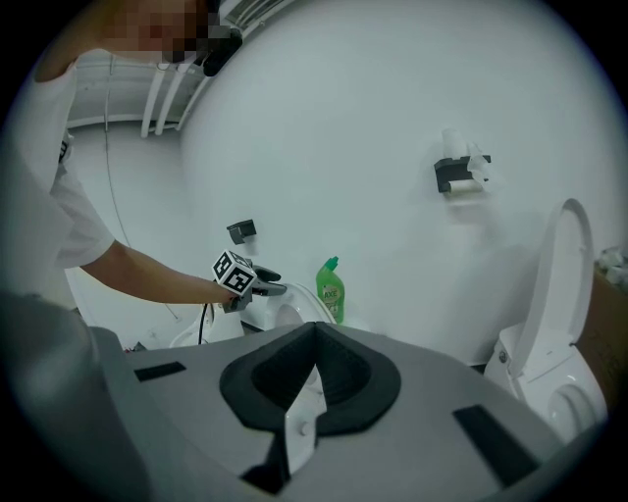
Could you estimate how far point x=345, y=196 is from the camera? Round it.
58 cm

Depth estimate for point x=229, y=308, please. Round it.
34 cm

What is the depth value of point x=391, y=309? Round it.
62 cm

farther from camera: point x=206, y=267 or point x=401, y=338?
Point x=206, y=267

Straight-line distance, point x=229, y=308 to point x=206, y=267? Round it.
166 cm

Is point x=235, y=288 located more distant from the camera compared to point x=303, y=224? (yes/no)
No

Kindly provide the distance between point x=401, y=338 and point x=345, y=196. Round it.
76 cm

